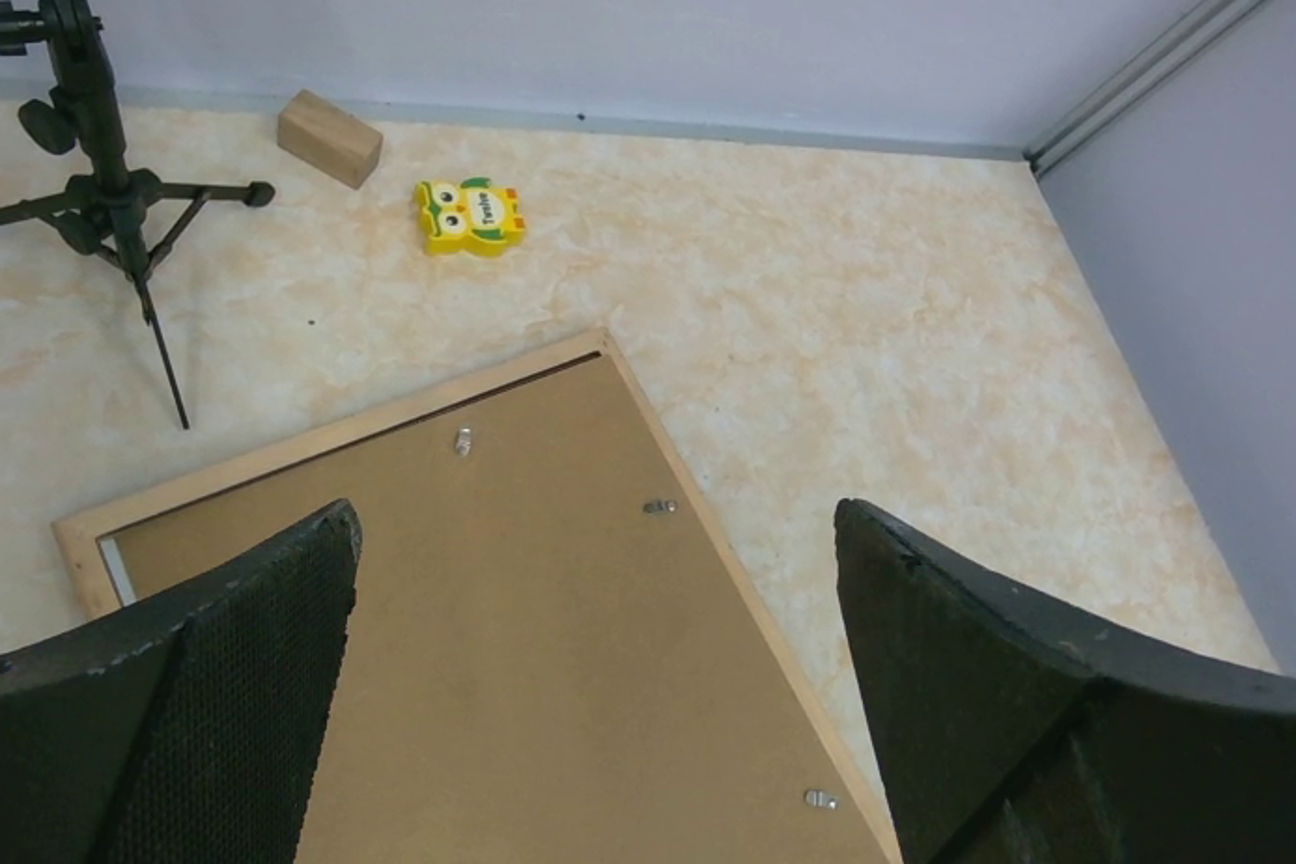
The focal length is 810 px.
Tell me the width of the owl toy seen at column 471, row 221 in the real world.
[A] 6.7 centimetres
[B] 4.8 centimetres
A
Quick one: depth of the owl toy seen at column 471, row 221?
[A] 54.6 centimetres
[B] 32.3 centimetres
A
